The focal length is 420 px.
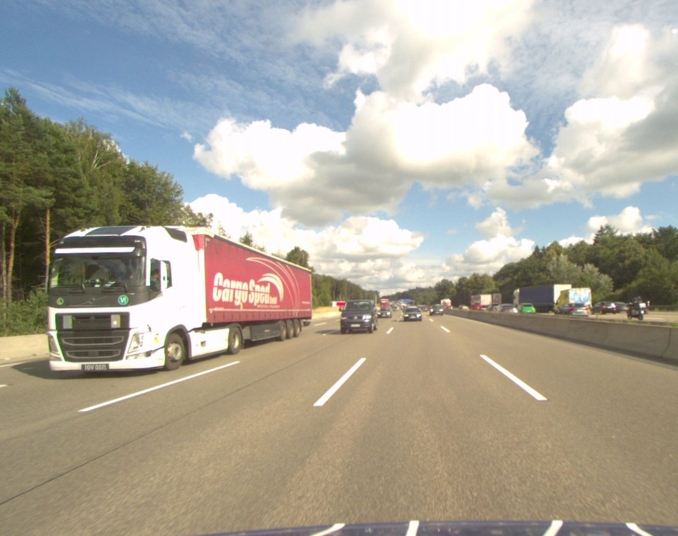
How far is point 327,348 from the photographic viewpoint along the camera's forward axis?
1698cm

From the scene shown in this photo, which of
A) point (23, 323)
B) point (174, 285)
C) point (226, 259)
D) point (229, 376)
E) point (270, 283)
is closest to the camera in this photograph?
point (229, 376)

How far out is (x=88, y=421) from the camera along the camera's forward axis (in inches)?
284

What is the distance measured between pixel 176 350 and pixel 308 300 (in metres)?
13.9

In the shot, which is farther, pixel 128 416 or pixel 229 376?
pixel 229 376

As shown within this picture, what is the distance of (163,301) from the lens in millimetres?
11652

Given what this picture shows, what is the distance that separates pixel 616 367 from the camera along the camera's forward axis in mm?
9024

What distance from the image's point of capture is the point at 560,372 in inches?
353

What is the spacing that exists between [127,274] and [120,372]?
343 cm

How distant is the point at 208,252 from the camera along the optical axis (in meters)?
14.4

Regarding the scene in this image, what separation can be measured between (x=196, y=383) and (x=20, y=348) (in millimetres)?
10549

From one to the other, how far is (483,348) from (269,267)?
9.98 meters

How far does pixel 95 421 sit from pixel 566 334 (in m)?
15.9

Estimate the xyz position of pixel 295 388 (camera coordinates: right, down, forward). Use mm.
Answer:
(-831, 2522, 8881)

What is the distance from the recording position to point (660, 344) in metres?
9.45

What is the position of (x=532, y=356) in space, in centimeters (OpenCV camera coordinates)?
(585, 266, 1172)

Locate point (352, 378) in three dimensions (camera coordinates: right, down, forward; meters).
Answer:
(0.39, 2.59, 9.79)

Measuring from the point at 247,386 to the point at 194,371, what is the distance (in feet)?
11.4

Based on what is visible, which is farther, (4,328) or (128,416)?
(4,328)

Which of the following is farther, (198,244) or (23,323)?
(23,323)

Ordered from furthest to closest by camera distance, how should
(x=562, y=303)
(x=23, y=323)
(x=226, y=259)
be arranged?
(x=562, y=303) → (x=23, y=323) → (x=226, y=259)

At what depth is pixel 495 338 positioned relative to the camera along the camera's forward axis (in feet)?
59.4

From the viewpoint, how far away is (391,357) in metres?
13.4
